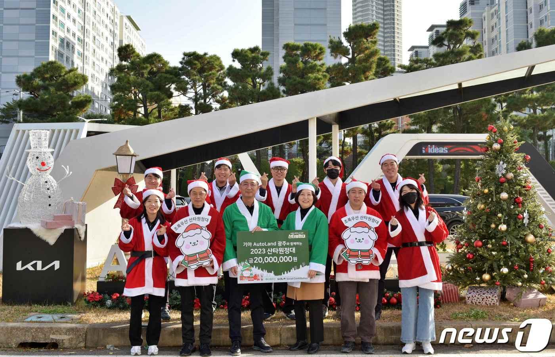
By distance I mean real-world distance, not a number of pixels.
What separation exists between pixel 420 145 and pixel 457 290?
247 inches

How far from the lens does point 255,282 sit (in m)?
4.93

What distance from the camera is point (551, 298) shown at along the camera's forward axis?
7.02m

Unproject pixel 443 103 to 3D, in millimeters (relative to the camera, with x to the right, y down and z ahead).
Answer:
(3620, -1639, 10453)

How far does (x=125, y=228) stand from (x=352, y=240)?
2316 mm

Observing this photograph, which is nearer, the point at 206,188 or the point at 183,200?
the point at 206,188

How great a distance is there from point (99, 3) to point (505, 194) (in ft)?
277

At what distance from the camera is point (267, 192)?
19.6 feet

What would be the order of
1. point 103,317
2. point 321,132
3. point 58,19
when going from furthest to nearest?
point 58,19 > point 321,132 > point 103,317

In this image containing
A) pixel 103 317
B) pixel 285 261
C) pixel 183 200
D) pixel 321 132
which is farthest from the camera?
pixel 183 200

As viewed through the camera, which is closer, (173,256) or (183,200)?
(173,256)

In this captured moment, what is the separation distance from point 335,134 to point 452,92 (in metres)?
2.68

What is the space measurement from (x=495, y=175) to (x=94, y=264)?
26.9ft

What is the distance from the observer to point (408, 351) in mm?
4957

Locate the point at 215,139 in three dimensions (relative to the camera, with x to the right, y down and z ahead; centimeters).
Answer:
(-108, -68, 834)

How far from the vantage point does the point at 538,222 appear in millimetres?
6684

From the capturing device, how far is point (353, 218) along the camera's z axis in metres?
4.98

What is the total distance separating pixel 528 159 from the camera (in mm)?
6762

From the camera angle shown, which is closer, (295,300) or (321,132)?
(295,300)

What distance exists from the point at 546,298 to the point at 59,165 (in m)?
8.15

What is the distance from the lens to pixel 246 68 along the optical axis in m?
33.4

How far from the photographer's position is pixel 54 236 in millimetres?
6504

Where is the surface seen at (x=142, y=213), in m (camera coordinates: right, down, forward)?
(-1.45, 0.38, 5.14)
